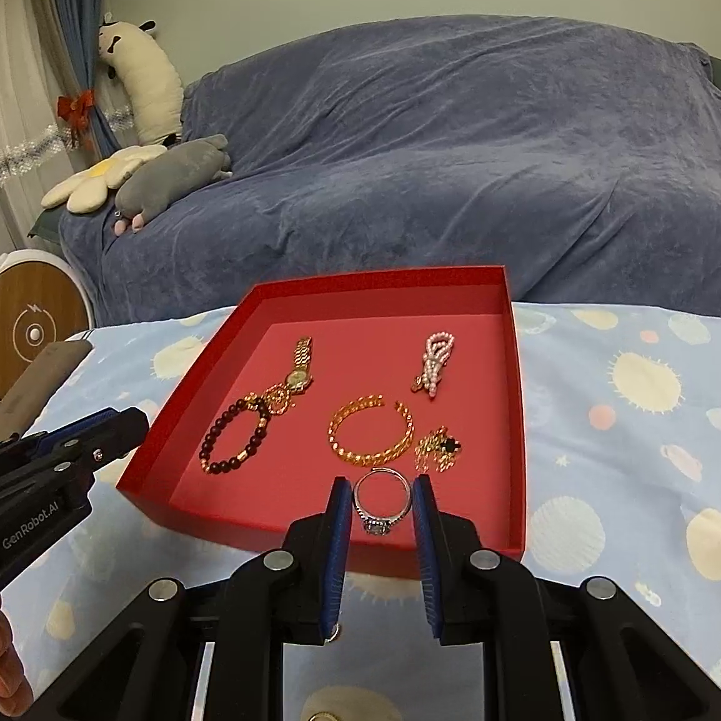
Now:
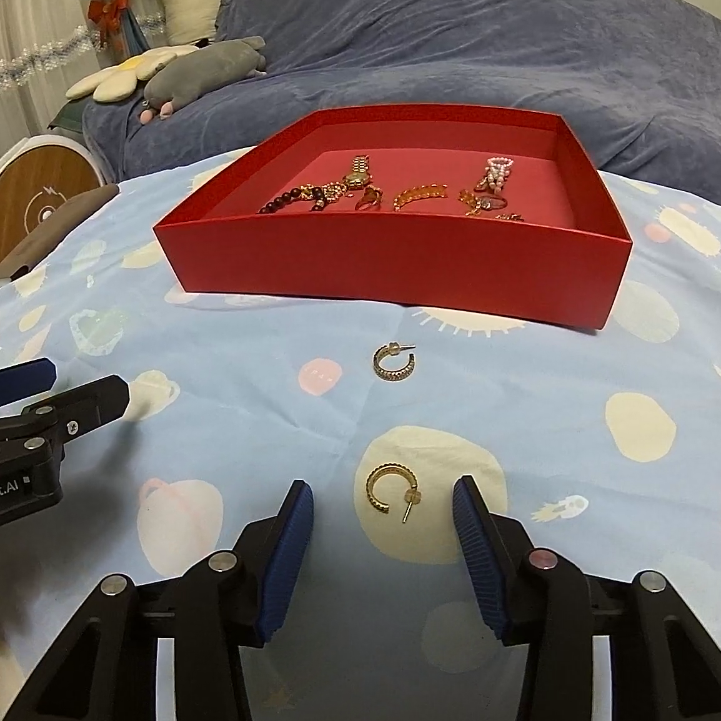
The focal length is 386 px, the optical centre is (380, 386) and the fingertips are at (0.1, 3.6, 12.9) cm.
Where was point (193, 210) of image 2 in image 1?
[143, 464]
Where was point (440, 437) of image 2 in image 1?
[361, 692]
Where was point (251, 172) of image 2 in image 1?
[195, 389]
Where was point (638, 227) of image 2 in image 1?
[582, 415]
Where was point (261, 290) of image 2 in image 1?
[215, 540]
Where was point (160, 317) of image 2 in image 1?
[141, 550]
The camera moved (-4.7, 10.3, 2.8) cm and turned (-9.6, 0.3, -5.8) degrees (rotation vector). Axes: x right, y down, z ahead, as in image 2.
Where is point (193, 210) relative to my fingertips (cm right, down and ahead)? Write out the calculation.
In image 1: (143, 464)
Lens distortion: too large to triangulate
Depth ~ 20.5 cm
Right of the camera ~ -11.9 cm
Down from the camera ~ -11.2 cm
From the fingertips = (right, down, depth) - fingertips = (-11.9, -11.2, 20.5) - (0.1, 3.6, 12.9) = (-12.0, -14.8, 7.6) cm
Between the fingers? no
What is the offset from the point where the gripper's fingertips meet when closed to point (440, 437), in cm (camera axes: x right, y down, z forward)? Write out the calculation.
In image 1: (361, 692)
Lens distortion: too large to triangulate
Depth ~ 14.0 cm
Right of the camera = (x - centre x) * depth / focal length = (440 - 380) * 14.0 / 386 = 2.2 cm
Down from the camera = (y - centre y) * depth / focal length = (437 - 386) * 14.0 / 386 = 1.8 cm
From the fingertips = (right, down, depth) - fingertips = (2.2, 1.8, 14.0) - (0.1, 3.6, 12.9) = (2.1, -1.8, 1.1) cm
Between the fingers? no
